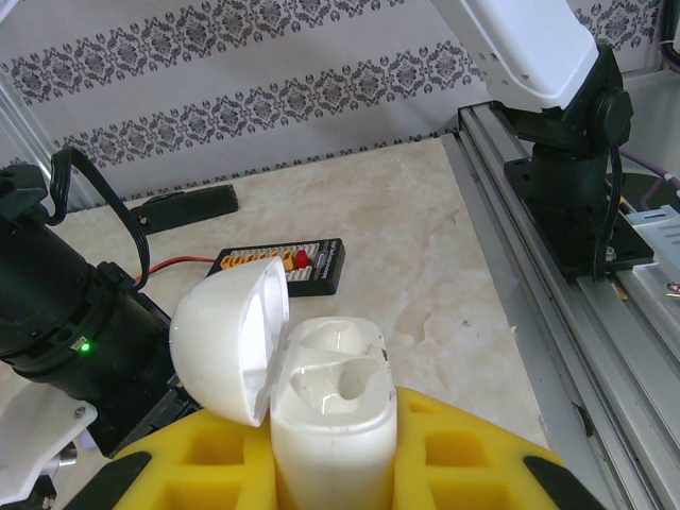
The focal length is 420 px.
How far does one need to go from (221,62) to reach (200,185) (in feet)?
0.757

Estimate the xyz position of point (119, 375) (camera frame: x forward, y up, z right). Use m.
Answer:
(0.211, -0.059, -0.108)

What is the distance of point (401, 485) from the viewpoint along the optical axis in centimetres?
5.9

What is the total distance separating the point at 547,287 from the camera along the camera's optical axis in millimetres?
349

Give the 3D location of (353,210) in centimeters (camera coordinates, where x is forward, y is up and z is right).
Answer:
(50.6, 5.7, 2.5)

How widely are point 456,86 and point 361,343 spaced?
0.656m

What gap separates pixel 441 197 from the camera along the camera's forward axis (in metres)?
0.484

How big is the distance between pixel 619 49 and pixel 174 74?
2.179ft

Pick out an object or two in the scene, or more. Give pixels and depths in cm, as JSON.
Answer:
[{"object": "open charging case", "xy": [332, 408], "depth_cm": 6.9}]

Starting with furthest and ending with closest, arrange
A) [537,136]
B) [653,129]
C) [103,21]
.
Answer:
[103,21] > [653,129] > [537,136]

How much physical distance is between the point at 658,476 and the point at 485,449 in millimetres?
234

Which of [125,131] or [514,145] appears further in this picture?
[125,131]

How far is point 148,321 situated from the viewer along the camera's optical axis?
0.228m

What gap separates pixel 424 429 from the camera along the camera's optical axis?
7.1cm

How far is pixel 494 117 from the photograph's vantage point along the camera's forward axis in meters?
0.614

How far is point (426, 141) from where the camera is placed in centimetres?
60.6

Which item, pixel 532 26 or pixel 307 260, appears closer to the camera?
pixel 532 26

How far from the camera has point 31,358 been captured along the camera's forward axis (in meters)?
0.184
